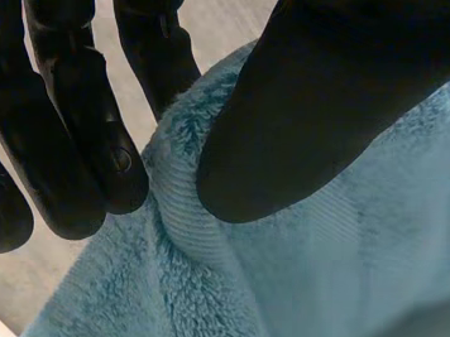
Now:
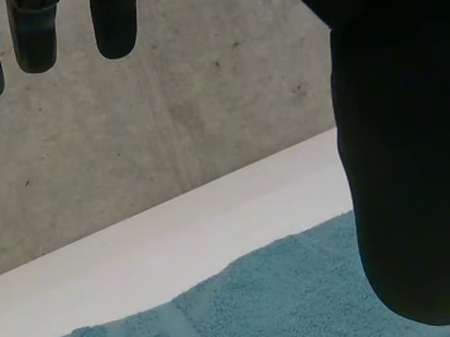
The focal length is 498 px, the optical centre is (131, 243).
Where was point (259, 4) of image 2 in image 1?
out of view
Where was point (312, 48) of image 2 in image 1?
out of view
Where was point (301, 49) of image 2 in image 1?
out of view
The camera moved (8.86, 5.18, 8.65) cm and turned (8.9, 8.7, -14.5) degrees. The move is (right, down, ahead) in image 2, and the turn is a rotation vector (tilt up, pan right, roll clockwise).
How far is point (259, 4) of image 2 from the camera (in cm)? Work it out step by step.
In image 1: out of view, so can't triangulate
Depth: about 69.4 cm
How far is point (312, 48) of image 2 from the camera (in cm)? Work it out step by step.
In image 1: out of view, so can't triangulate
Depth: about 72.8 cm
